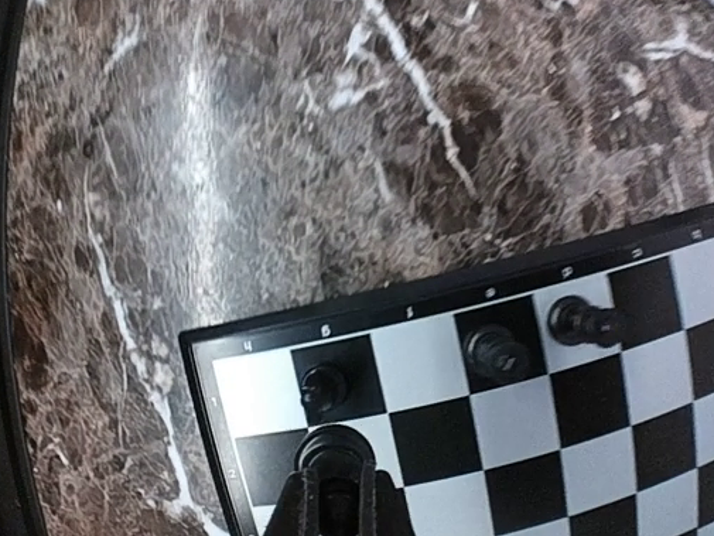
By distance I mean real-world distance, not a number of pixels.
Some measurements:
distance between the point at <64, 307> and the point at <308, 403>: 14.1 centimetres
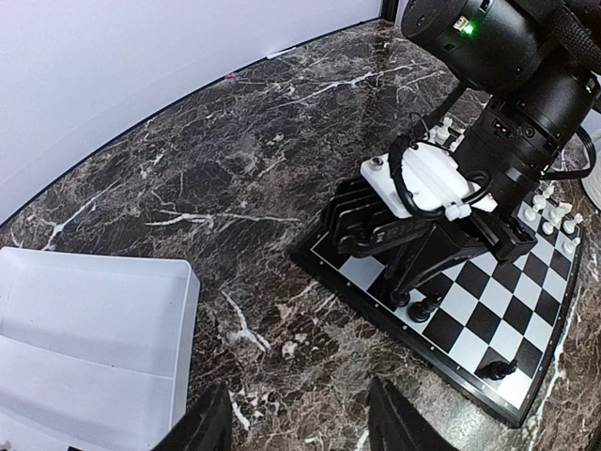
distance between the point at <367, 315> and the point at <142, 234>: 24.8 centimetres
